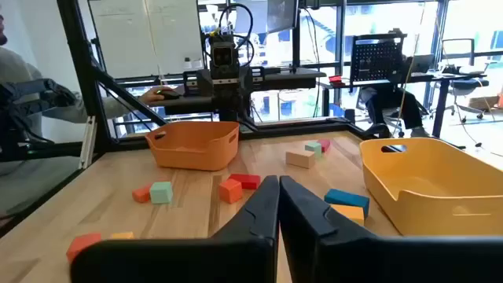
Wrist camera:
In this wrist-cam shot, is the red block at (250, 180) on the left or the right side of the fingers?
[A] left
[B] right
A
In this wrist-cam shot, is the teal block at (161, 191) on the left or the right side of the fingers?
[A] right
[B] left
B
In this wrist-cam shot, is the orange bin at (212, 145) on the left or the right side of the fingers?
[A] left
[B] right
A
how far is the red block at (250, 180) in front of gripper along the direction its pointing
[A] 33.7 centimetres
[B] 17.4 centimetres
A
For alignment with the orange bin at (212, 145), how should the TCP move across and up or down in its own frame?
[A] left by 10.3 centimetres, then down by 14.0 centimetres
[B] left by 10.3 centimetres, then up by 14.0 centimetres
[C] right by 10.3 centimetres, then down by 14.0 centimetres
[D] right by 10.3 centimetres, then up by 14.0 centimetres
A
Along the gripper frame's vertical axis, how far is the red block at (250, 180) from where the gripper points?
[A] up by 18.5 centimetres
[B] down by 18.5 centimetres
B
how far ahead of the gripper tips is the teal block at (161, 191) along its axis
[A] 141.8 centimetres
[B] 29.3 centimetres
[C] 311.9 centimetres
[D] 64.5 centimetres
B
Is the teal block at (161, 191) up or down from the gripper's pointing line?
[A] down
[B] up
A
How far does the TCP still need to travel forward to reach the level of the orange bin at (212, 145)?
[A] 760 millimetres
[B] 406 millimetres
B
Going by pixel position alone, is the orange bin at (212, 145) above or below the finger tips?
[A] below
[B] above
B
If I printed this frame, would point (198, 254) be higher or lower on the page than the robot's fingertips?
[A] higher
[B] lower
B
